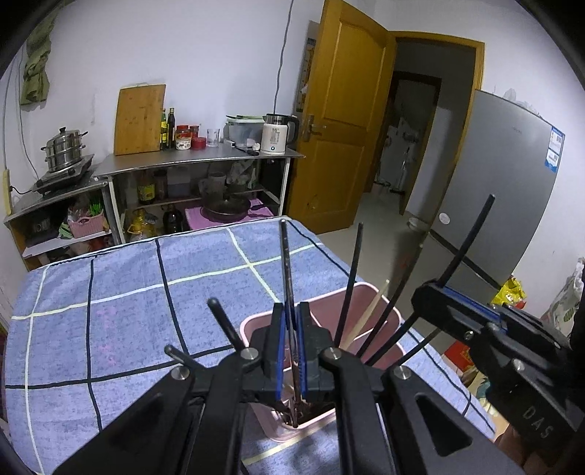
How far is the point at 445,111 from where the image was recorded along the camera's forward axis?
5.887ft

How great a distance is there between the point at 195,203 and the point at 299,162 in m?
0.74

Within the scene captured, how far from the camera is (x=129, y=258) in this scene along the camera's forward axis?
0.38m

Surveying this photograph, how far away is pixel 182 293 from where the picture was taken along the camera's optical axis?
344 millimetres

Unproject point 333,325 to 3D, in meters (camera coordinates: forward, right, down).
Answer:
(0.237, 0.050, 0.082)

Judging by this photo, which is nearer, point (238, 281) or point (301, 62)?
point (238, 281)

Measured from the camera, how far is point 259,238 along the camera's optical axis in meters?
0.51

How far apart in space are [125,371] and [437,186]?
3056mm

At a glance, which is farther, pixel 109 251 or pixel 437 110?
pixel 437 110

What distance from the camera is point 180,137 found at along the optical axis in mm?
1141

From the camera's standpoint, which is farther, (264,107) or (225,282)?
(264,107)

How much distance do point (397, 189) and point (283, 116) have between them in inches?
121.74

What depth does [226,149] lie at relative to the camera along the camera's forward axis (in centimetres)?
121.0

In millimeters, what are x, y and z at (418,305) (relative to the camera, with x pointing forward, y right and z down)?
(102, 68, 29)

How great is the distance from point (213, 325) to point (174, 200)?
122.3 cm

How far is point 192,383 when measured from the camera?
6.1 centimetres

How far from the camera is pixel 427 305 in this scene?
9.8 centimetres

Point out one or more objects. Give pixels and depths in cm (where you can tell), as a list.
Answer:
- thin dark chopstick (286,263)
- pink utensil bin (369,291): 23.2 cm
- grey fridge (504,190)
- cutting board (138,119): 94.4 cm
- yellow door (343,120): 138.0 cm
- steamer pot (64,148)
